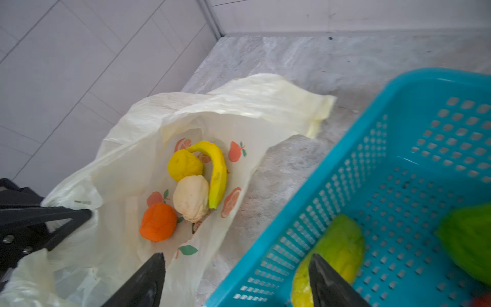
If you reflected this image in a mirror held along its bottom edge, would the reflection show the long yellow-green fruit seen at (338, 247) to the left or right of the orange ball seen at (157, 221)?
Right
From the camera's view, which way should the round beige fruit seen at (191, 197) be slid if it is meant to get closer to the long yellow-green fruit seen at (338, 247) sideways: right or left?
Right
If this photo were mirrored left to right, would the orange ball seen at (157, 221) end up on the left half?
No
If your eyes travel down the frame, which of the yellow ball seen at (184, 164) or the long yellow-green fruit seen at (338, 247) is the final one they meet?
The long yellow-green fruit
